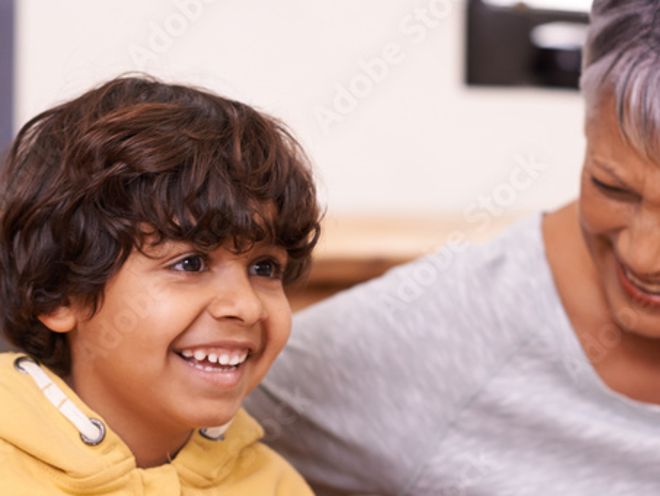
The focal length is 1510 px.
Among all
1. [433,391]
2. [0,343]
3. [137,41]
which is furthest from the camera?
[137,41]

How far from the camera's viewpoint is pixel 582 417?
1.53 meters

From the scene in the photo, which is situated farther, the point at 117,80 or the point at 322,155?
the point at 322,155

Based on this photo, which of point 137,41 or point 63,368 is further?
point 137,41

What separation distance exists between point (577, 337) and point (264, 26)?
1857mm

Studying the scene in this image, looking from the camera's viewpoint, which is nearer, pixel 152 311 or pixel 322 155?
pixel 152 311

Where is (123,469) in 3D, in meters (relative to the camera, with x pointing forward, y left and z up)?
(1.23, 0.17, -0.18)

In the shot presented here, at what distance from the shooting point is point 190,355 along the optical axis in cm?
127

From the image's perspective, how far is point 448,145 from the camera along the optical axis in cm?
345

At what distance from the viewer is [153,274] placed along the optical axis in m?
1.27

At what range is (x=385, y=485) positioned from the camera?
157 centimetres

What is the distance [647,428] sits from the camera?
1534 mm

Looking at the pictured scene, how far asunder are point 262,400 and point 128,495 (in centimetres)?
32

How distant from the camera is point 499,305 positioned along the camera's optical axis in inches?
61.6

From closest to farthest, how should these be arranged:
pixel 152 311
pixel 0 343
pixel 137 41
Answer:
1. pixel 152 311
2. pixel 0 343
3. pixel 137 41

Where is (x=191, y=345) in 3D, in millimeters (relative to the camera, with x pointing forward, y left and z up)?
(1256, 115, -81)

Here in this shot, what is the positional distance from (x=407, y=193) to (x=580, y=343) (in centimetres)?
189

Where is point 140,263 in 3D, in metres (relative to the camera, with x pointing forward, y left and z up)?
(1.27, 0.16, -0.01)

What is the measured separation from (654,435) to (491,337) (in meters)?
0.19

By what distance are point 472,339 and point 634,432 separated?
19cm

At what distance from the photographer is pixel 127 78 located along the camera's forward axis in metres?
1.42

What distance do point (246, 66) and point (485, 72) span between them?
597mm

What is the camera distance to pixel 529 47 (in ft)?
11.7
